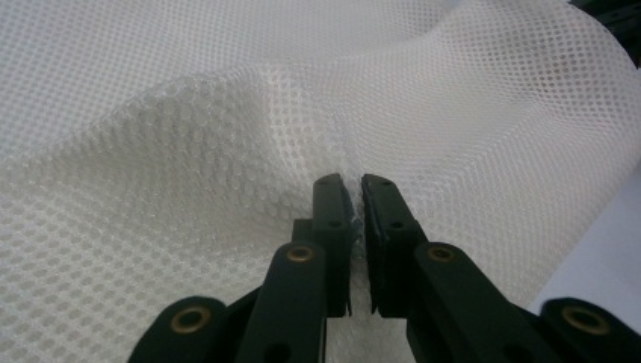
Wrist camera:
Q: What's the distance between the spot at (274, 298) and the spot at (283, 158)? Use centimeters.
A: 6.7
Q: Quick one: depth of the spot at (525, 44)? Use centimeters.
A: 20.5
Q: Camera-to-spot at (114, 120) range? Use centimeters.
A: 10.6
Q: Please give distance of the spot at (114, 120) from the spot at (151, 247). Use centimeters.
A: 4.5
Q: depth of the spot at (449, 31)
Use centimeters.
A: 23.5
